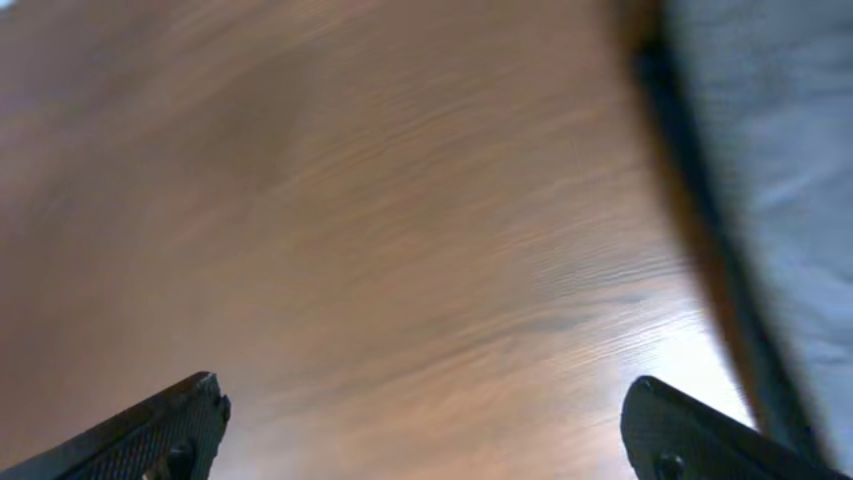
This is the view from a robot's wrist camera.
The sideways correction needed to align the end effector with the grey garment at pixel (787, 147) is 222 millimetres right.
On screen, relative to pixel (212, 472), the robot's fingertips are higher.
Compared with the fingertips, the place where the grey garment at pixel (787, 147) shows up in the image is higher.
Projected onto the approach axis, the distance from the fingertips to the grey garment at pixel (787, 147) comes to 191 millimetres.
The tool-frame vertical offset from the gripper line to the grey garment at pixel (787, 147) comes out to 13 millimetres up.
